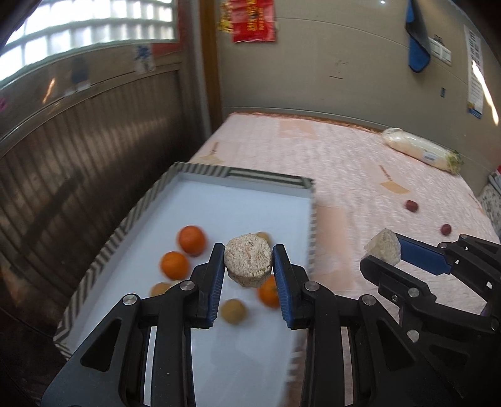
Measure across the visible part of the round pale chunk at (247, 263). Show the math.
Physical span ≈ 3.4 cm
Endpoints: (247, 287), (248, 233)
Apparent span = √((248 − 247)² + (287 − 233)²) = 54 px
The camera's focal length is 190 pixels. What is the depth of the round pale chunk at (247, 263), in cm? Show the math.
Distance from the camera = focal length × physical span ÷ apparent span = 190 × 3.4 ÷ 54 = 12.0 cm
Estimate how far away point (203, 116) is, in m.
0.678
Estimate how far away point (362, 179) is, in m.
0.323
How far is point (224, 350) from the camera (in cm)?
13.7
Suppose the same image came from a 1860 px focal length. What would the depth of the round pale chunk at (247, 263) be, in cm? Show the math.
Distance from the camera = focal length × physical span ÷ apparent span = 1860 × 3.4 ÷ 54 = 117.1 cm
